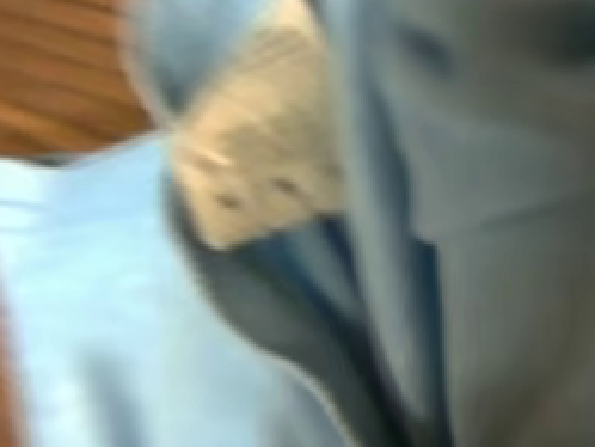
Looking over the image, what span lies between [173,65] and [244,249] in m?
0.040

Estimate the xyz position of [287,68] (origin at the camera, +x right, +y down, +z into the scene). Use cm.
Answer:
(-0.1, -3.0, 15.5)

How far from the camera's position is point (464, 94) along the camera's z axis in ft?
0.442

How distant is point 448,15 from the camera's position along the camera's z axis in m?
0.137

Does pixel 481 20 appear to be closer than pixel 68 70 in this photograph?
Yes

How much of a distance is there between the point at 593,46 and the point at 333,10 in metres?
0.049

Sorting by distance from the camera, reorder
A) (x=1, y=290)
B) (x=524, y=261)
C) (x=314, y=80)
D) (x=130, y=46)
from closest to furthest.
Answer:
(x=524, y=261)
(x=314, y=80)
(x=130, y=46)
(x=1, y=290)

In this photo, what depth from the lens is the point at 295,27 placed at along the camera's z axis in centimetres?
15.4

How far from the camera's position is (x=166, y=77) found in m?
0.168

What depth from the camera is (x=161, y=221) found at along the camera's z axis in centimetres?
17.3

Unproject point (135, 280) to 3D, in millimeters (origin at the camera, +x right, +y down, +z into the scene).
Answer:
(-34, 13, 178)

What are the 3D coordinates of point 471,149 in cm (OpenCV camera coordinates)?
(3.1, -1.3, 13.4)

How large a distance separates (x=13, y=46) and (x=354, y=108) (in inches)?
3.18

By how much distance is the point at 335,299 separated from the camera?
154 millimetres

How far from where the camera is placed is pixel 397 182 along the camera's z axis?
0.456 feet

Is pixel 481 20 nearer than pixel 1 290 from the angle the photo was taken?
Yes

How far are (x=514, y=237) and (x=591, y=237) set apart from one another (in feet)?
0.044

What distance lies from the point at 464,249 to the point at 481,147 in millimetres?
18

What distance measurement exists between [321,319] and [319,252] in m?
0.013

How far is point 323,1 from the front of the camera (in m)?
0.149

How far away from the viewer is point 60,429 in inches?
7.46

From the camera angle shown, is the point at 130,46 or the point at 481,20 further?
the point at 130,46

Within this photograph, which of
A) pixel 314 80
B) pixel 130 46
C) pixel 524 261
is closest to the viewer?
pixel 524 261
